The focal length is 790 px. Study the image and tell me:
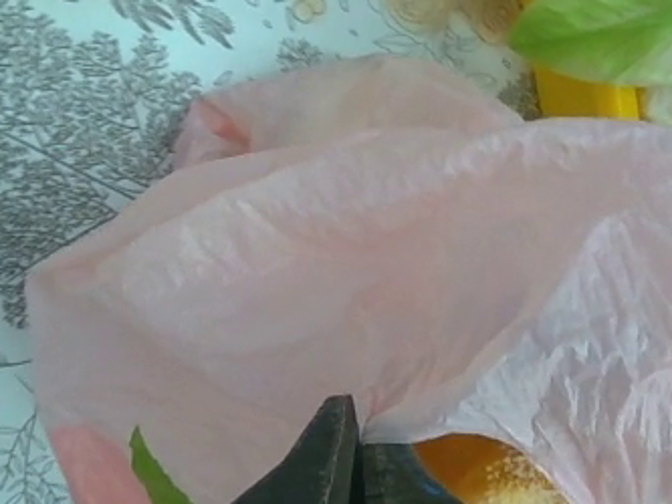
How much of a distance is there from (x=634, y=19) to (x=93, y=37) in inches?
7.35

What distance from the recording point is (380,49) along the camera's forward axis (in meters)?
0.322

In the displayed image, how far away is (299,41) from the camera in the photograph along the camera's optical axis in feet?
1.002

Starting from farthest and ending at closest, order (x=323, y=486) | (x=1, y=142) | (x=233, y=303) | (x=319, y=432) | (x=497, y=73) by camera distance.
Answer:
(x=497, y=73), (x=1, y=142), (x=233, y=303), (x=319, y=432), (x=323, y=486)

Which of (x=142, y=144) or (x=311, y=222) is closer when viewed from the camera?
(x=311, y=222)

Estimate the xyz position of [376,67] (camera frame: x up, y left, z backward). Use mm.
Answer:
(64, -14, -284)

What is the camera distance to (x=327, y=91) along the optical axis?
0.909ft

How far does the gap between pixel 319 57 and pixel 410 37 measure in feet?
0.139

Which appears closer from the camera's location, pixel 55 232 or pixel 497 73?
pixel 55 232

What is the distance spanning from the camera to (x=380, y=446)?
118 millimetres

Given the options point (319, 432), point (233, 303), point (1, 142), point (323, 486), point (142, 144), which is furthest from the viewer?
point (142, 144)

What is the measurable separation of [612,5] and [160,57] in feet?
0.524

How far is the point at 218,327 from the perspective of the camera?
15.4cm

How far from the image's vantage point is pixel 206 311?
0.505 ft

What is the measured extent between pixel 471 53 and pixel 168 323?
0.232 metres

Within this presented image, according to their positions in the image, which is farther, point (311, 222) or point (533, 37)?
point (533, 37)

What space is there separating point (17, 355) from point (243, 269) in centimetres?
15.2

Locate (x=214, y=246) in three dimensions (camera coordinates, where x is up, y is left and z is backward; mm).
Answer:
(1, 23, -155)

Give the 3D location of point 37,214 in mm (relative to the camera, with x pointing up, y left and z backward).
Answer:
(12, 99, -269)

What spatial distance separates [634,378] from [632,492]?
0.021 m

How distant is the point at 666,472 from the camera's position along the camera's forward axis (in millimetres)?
141

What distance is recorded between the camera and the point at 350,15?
0.314 metres

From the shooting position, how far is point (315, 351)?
149mm
